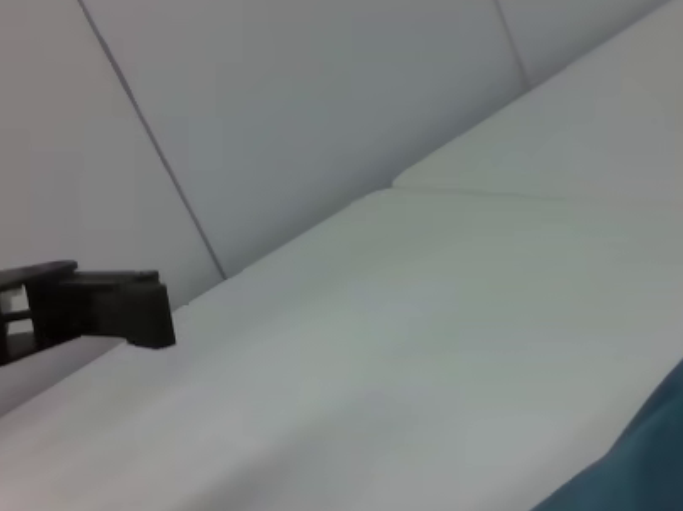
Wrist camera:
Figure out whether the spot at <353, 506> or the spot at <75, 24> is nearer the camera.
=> The spot at <353, 506>.
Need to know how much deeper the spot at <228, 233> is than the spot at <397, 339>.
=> 32.1 cm.
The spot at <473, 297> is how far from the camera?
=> 65.2 cm.
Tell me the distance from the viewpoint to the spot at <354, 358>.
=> 65.0 cm.
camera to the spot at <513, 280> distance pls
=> 65.0 cm.
